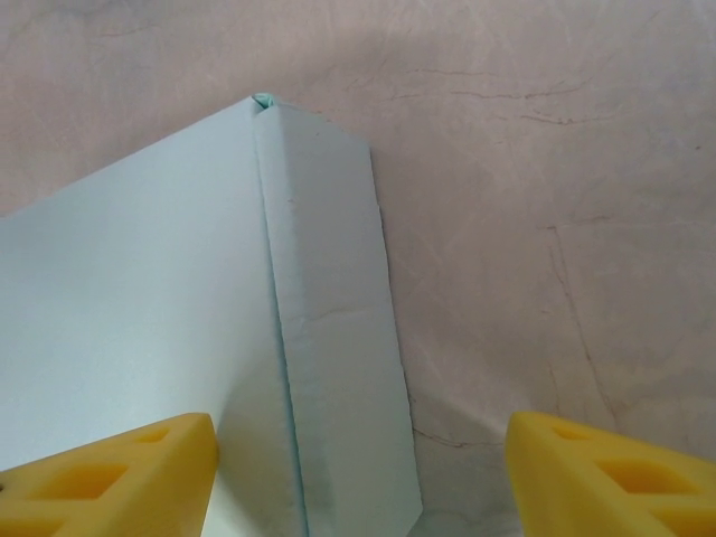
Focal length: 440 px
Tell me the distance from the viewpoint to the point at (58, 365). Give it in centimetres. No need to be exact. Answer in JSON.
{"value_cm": 13}
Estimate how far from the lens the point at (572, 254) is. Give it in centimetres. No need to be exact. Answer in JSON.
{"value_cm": 10}
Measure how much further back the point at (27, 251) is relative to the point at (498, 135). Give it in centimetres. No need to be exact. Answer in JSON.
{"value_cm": 4}
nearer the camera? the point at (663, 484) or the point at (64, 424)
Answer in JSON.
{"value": "point at (663, 484)"}
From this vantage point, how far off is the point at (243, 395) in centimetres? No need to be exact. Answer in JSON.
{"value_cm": 9}
